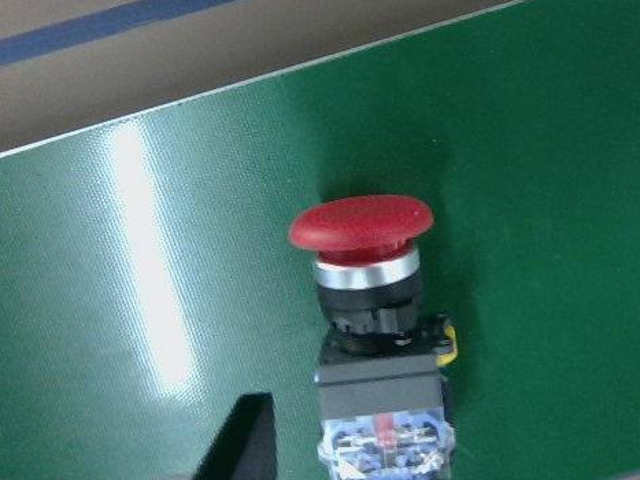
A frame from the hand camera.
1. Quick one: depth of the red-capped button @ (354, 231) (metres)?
Roughly 0.162 m.
